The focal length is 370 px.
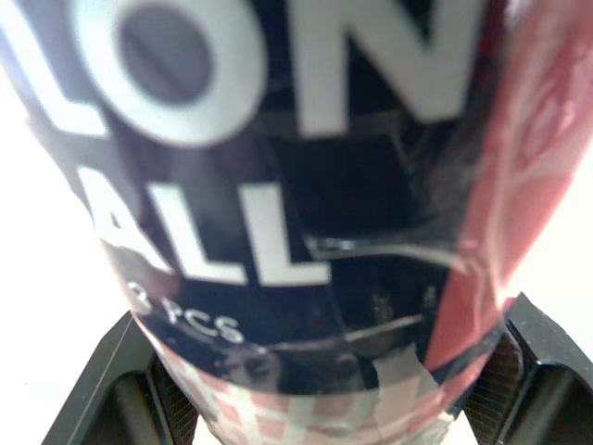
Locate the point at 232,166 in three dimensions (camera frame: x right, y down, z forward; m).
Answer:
(-0.007, -0.006, 0.037)

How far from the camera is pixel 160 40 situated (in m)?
0.032

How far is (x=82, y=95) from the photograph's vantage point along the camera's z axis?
0.037 meters

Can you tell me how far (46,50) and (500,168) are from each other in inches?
1.93

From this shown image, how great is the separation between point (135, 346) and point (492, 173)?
61mm

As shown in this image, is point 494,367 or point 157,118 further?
point 494,367

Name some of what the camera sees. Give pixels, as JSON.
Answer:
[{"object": "tube", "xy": [324, 186]}]

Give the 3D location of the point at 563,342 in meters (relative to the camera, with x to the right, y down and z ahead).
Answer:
(0.045, 0.020, 0.060)

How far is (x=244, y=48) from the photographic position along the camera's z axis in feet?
0.103

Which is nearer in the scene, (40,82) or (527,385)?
(40,82)

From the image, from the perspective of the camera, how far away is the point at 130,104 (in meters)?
0.036

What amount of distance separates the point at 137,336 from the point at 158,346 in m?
0.010

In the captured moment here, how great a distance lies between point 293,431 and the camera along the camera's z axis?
6.0 cm

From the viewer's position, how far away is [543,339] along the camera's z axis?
0.060 m

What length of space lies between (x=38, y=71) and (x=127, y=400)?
50mm

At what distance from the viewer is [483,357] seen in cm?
5.7

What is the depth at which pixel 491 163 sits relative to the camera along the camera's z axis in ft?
0.131
